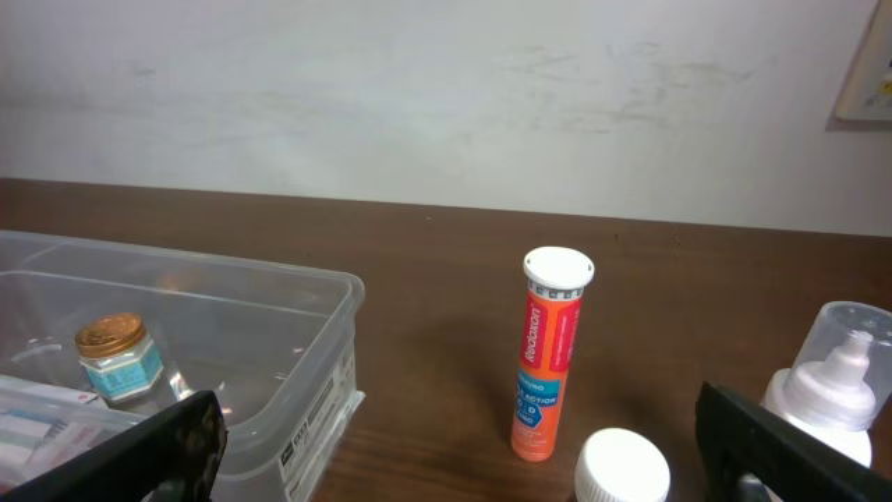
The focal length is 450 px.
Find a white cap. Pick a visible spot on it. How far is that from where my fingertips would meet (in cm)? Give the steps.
Where the fingertips would meet: pixel (441, 415), depth ≈ 9.5 cm
White cap: pixel (620, 466), depth ≈ 15.1 cm
Forward = object depth − fingertip depth = 15.1 − 9.5 = 5.6 cm
Right of the fingertips ≈ 6.0 cm
Down from the fingertips ≈ 3.8 cm
Straight-line distance = √(forward² + right² + down²) = √(5.6² + 6.0² + 3.8²) = 9.0 cm
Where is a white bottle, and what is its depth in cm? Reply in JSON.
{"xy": [828, 392], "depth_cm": 18.1}
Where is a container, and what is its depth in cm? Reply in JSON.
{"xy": [559, 269], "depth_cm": 22.0}
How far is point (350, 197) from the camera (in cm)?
64.2
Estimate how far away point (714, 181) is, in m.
0.549
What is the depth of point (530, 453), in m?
0.277
